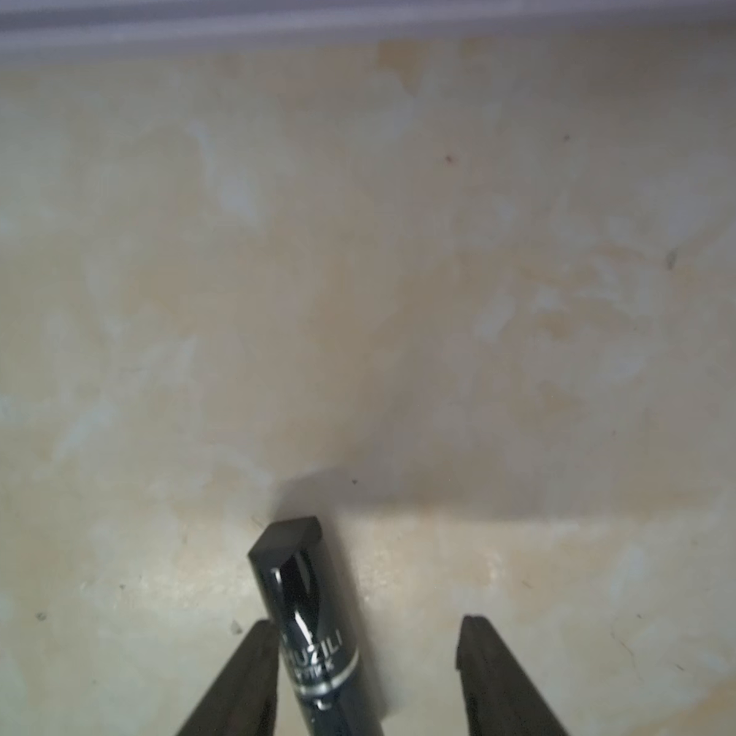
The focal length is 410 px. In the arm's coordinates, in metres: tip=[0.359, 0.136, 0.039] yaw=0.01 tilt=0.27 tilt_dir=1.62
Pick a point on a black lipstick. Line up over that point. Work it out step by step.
Black lipstick: at (314, 628)
Going straight down, the gripper lands at: (371, 562)
Gap right in the picture ≈ -0.014 m
Gap up in the picture ≈ -0.008 m
Picture right, in the arm's axes = (cos(yaw), sin(yaw)) = (cos(0.01), sin(0.01)) = (1.000, 0.010)
Picture up, in the arm's axes = (-sin(yaw), cos(yaw)) = (-0.010, 1.000)
Move = gap right * picture right + gap up * picture up = -0.014 * (1.000, 0.010) + (-0.008) * (-0.010, 1.000) = (-0.014, -0.008) m
Goal = tip + move = (0.359, 0.136) + (-0.014, -0.008) = (0.345, 0.128) m
Distance to move = sqrt((-0.014)^2 + (-0.008)^2) = 0.016 m
Already lined up (within 0.02 m)? 0.016 < 0.02, so yes
